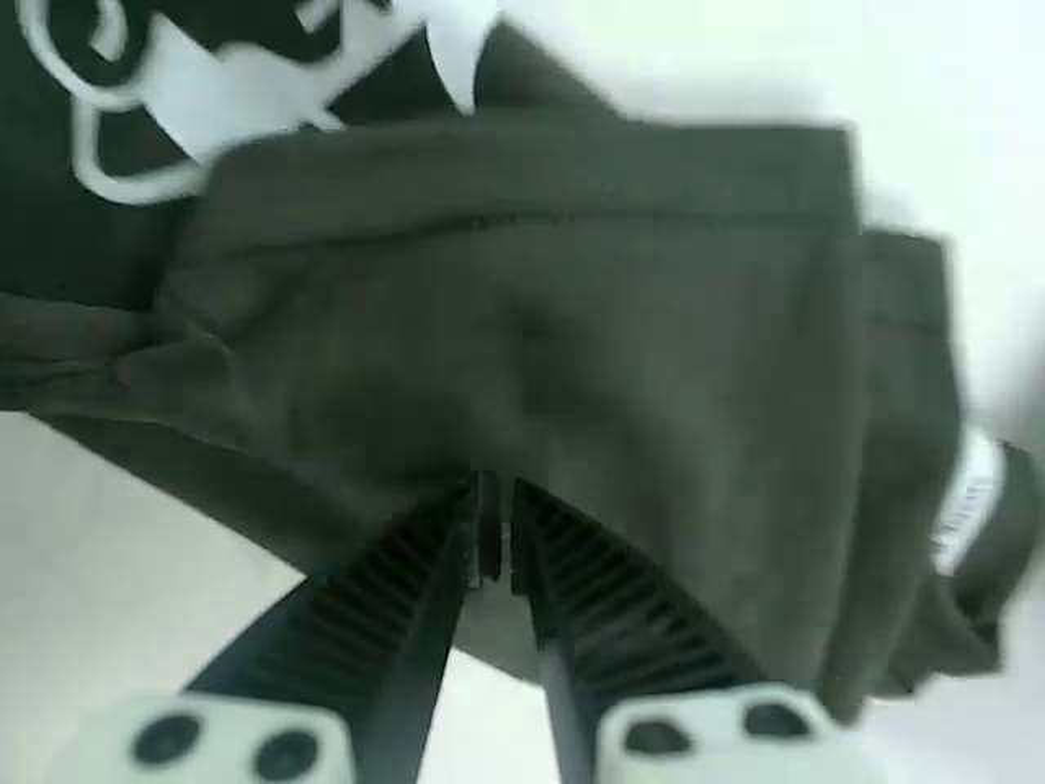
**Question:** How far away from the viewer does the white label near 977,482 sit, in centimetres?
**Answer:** Maybe 15.3 centimetres.

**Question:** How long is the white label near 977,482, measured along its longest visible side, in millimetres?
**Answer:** 31 millimetres end to end.

